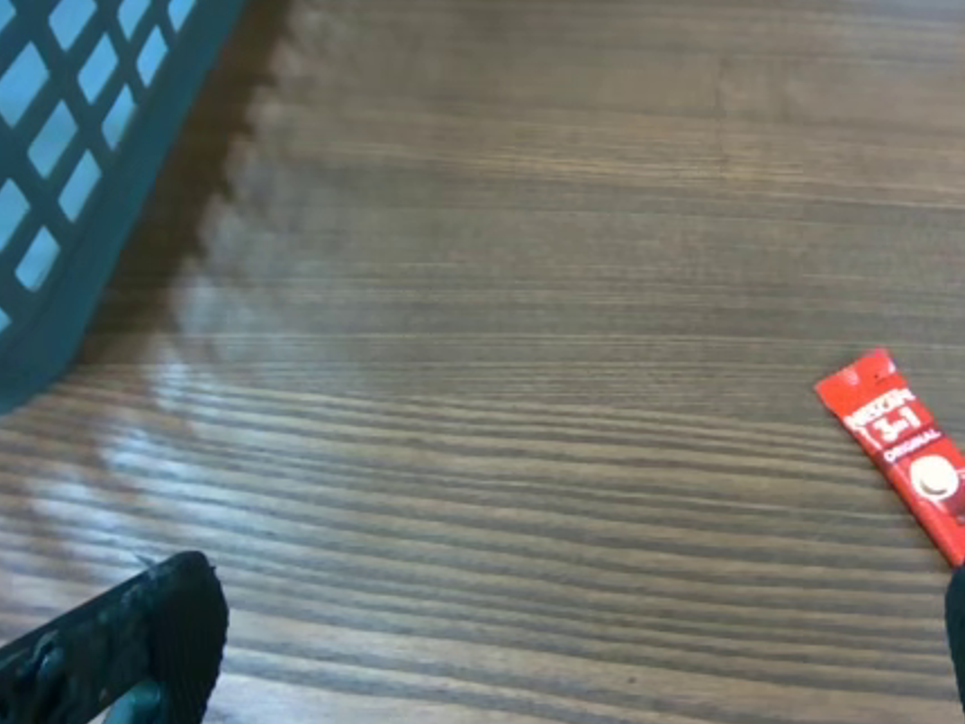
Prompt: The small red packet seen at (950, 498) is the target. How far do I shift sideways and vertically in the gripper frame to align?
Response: 13.2 cm right and 9.8 cm down.

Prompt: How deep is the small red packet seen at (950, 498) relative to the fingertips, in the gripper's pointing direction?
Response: 14.0 cm.

